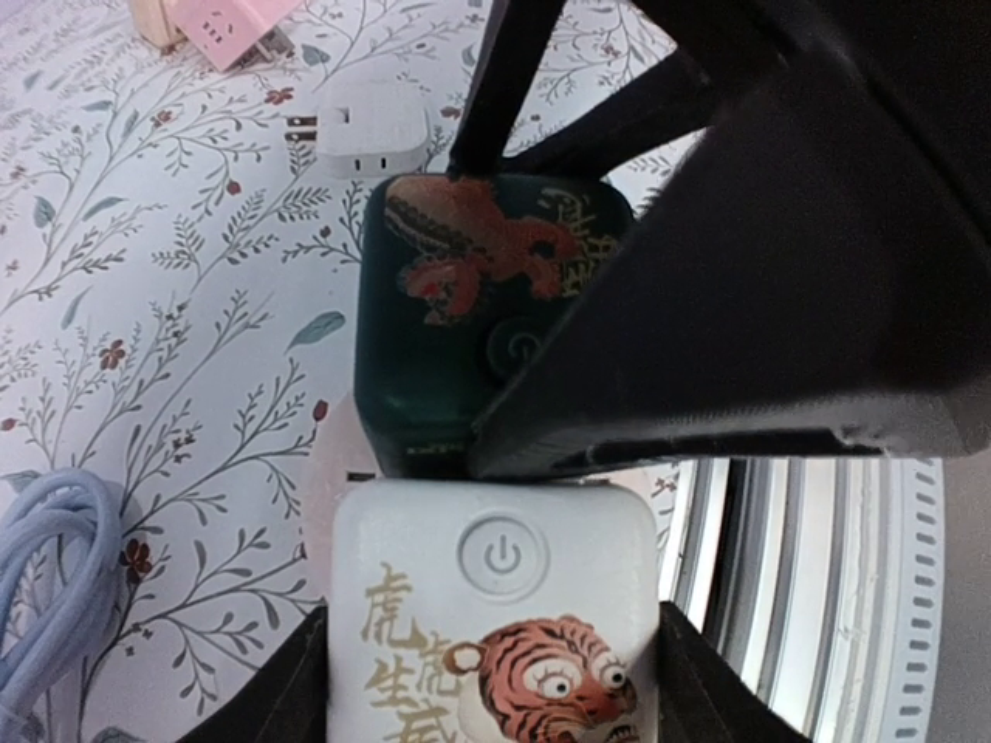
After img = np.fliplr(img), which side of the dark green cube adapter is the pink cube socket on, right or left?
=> Right
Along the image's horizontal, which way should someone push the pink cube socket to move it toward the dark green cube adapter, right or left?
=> Right
